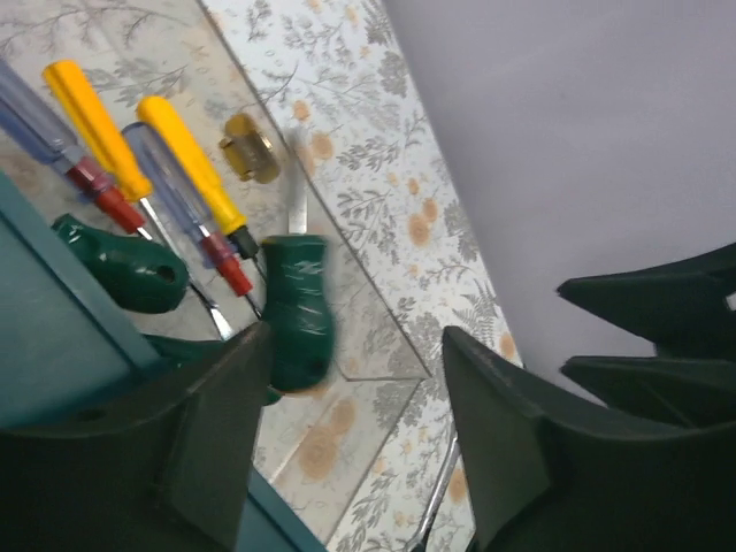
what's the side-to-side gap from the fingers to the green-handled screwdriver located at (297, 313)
left: 1.9 centimetres
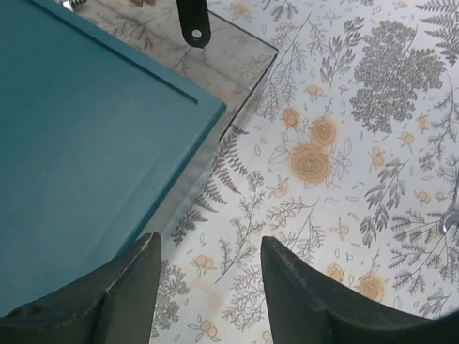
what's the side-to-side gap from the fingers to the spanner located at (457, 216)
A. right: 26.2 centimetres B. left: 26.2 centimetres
A
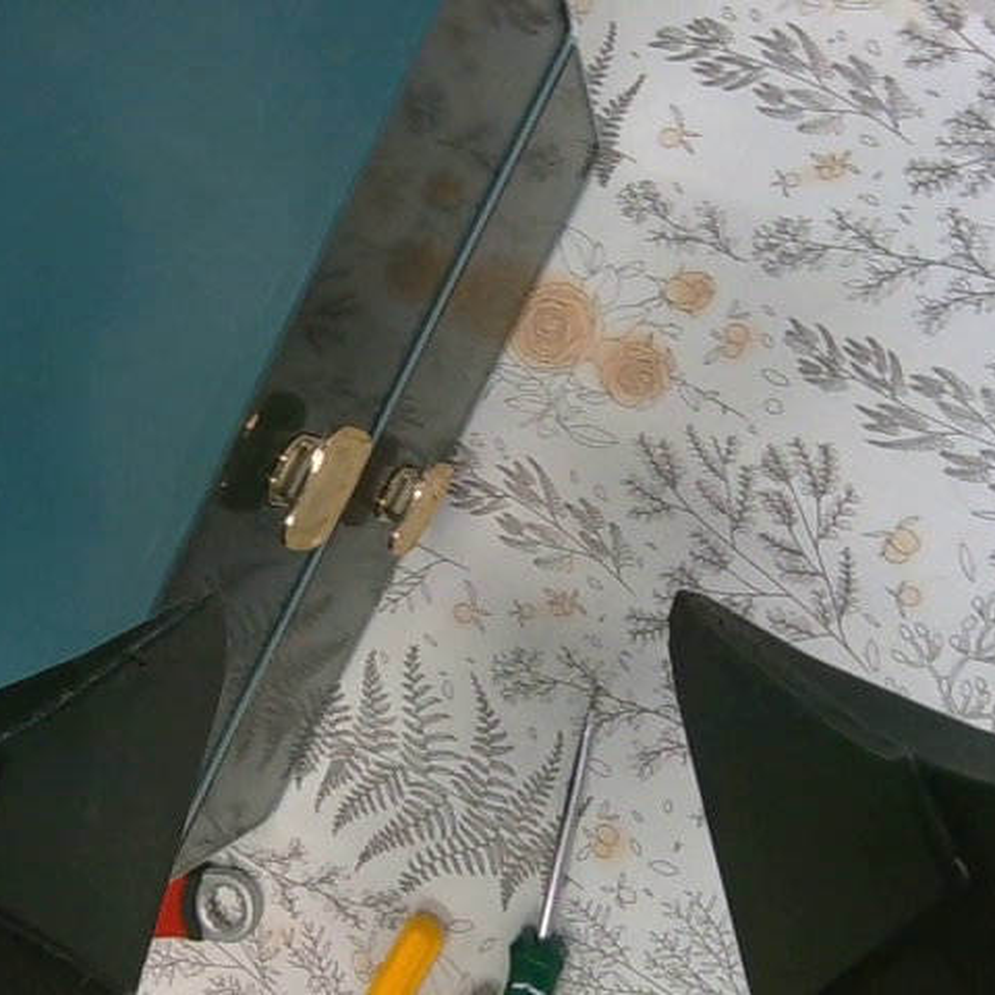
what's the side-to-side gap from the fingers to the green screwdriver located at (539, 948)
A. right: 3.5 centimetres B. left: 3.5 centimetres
A
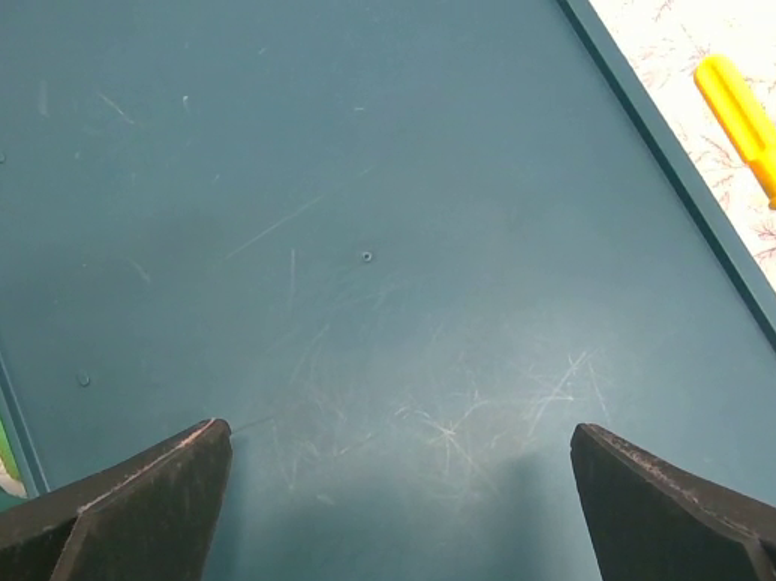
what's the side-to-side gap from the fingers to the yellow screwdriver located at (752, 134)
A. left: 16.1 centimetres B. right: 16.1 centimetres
B
